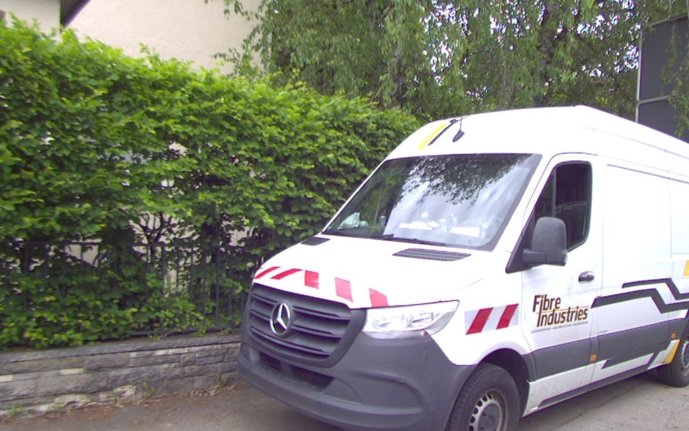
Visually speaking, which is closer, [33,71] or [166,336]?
[33,71]

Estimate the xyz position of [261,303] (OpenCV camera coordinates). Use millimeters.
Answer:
(-563, 580, 3905)

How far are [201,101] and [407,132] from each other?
2044 mm

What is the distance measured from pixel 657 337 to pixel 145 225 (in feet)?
15.9

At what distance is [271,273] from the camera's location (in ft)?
12.9

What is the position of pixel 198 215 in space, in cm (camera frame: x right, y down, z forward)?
(-123, 0, 489)

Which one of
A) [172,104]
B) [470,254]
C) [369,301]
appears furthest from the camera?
[172,104]

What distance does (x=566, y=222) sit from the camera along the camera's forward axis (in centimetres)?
365

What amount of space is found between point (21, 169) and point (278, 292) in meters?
2.02

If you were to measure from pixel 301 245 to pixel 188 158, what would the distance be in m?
1.17

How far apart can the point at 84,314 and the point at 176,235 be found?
977mm

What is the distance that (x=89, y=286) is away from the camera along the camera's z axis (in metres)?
4.65

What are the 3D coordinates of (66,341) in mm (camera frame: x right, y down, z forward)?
(-2144, 938, 4429)

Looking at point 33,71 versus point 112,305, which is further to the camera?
point 112,305

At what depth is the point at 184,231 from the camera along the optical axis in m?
5.81

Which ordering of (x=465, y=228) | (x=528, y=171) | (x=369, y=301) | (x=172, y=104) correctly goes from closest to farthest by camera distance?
(x=369, y=301) → (x=528, y=171) → (x=465, y=228) → (x=172, y=104)

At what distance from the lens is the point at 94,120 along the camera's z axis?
4.23 meters

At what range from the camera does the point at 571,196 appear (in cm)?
477

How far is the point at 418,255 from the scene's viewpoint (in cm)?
356

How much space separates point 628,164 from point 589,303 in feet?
4.46

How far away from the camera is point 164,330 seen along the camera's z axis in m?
5.01

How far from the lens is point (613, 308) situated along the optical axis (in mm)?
4572

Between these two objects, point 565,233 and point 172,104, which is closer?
point 565,233
